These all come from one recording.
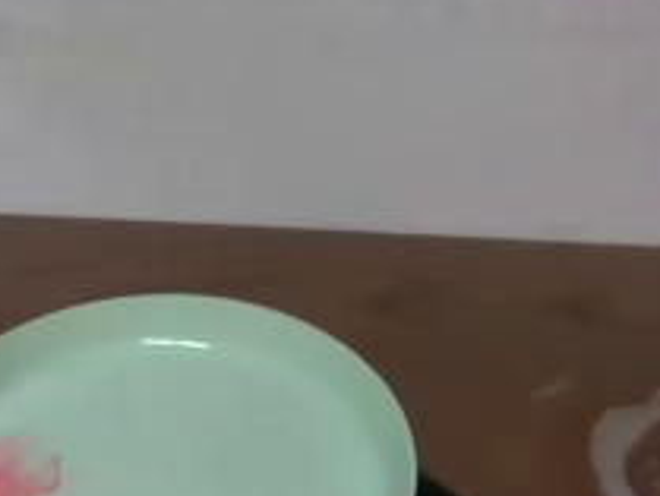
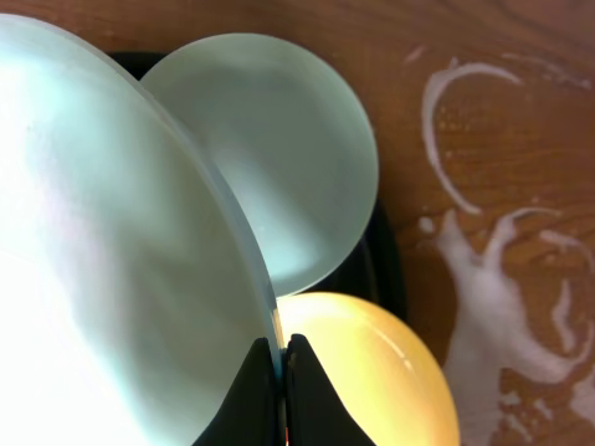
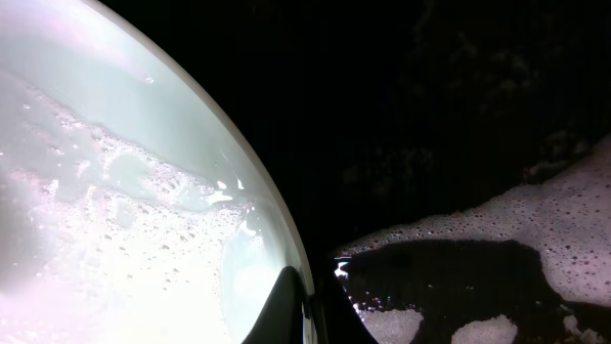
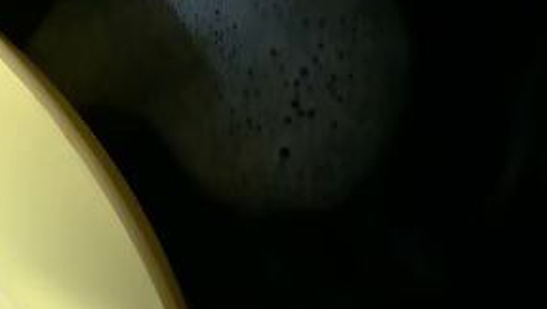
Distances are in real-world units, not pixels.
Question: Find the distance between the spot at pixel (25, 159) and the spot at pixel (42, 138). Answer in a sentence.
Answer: The spot at pixel (25, 159) and the spot at pixel (42, 138) are 0.5 cm apart.

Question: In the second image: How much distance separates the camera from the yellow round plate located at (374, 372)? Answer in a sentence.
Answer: In camera coordinates, the yellow round plate located at (374, 372) has a depth of 30.1 cm.

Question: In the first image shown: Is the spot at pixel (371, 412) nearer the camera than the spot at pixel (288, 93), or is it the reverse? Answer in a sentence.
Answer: Looking at the spot at pixel (371, 412) and the spot at pixel (288, 93), what sits nearer the lens is the spot at pixel (371, 412).

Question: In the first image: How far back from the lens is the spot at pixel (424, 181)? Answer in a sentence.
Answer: Seen from the camera, the spot at pixel (424, 181) lies at a depth of 62.1 cm.

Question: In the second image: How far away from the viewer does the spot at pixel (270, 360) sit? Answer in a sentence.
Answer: The camera sees the spot at pixel (270, 360) at a depth of 8.0 cm.

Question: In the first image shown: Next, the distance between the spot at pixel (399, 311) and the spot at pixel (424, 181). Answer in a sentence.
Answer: The estimated distance from the spot at pixel (424, 181) to the spot at pixel (399, 311) is 10.8 cm.

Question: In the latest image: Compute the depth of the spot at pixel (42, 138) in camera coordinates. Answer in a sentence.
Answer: The spot at pixel (42, 138) has a depth from the camera of 9.0 cm.

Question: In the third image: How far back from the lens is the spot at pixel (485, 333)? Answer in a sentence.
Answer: The spot at pixel (485, 333) has a depth from the camera of 10.9 cm.

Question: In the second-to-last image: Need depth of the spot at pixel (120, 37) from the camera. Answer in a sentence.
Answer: The spot at pixel (120, 37) appears at a camera distance of 7.5 cm.

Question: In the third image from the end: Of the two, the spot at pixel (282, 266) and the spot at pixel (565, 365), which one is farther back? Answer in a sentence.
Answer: Comparing the spot at pixel (282, 266) with the spot at pixel (565, 365), the object at greater depth is the spot at pixel (565, 365).

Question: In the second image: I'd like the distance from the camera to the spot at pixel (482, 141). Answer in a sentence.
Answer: From where the picture was taken, the spot at pixel (482, 141) is about 38.9 cm away.

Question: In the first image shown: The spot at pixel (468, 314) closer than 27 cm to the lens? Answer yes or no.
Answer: No

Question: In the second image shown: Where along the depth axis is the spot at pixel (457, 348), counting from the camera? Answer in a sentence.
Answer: The camera sees the spot at pixel (457, 348) at a depth of 35.1 cm.

